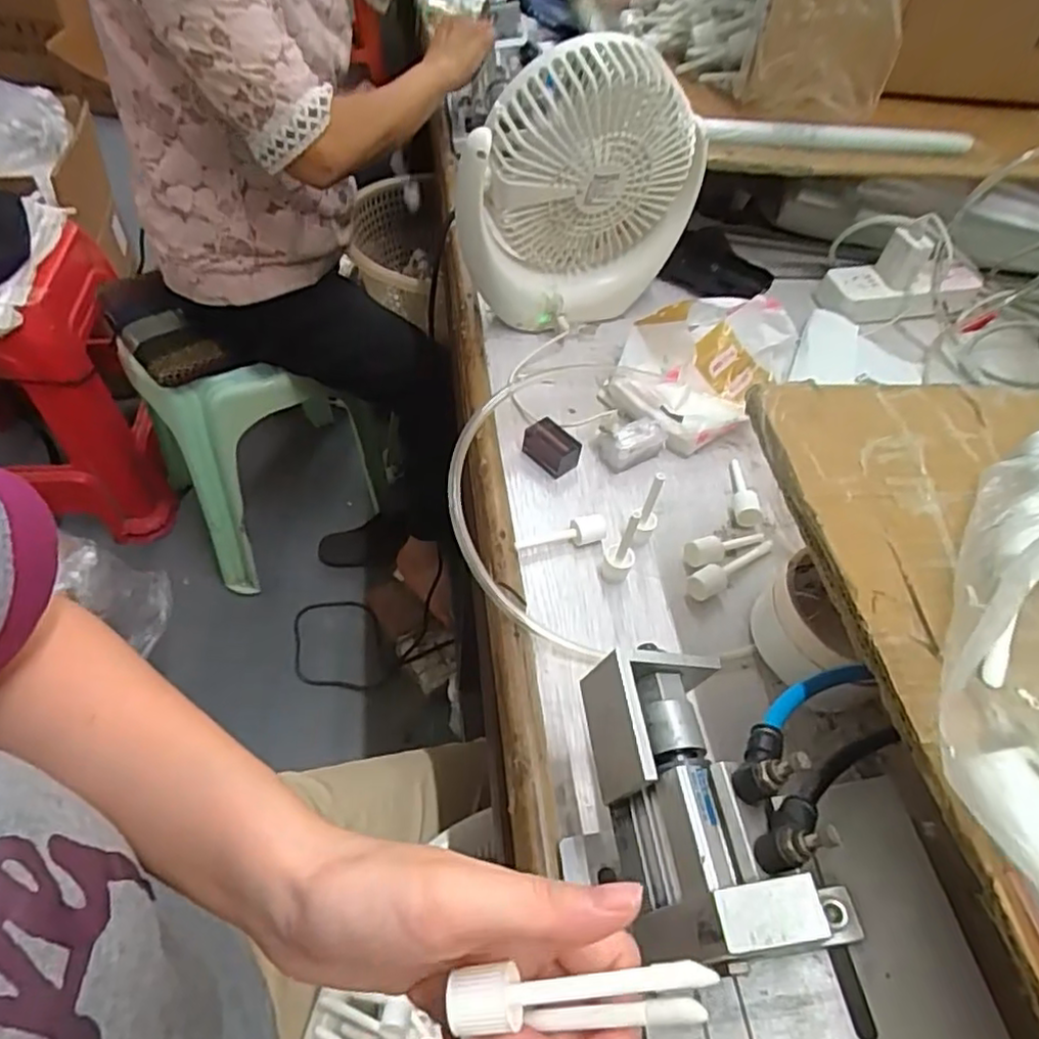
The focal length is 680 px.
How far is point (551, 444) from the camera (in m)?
0.49
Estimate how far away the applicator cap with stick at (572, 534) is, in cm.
45.9
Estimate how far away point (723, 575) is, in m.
0.45
